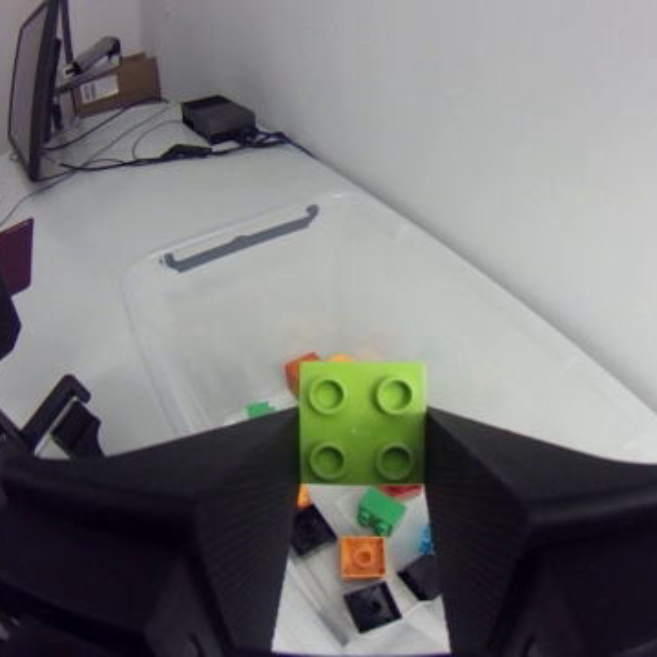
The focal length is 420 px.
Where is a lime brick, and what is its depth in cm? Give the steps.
Pixel: (362, 424)
Opposite edges: (357, 484), (361, 361)
Span in the image = √((361 − 357)² + (484 − 361)²) = 123 px
True span ≈ 3.1 cm
Depth = focal length × true span / span in the image = 420 × 3.1 / 123 = 10.6 cm
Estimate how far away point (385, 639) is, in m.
0.228
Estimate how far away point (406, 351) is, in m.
0.311
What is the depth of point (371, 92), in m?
0.599
